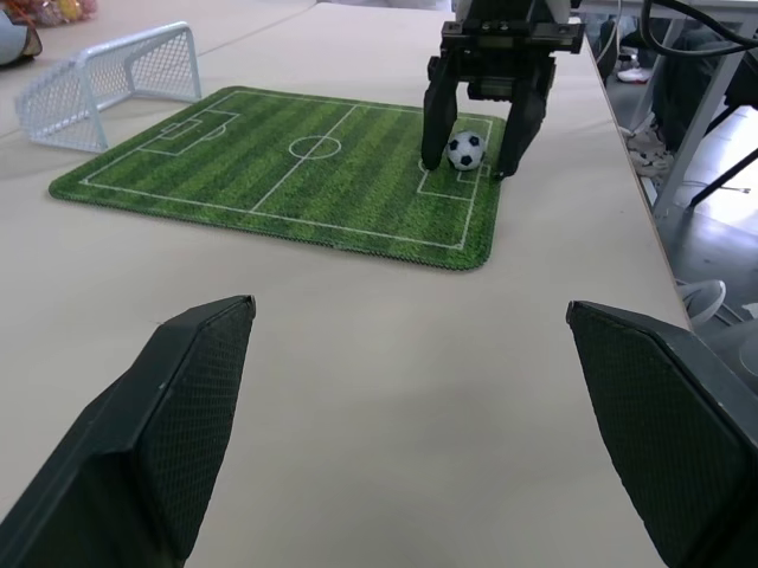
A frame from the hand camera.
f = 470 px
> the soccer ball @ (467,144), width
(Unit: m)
0.021m
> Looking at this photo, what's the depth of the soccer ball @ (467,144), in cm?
26.2cm
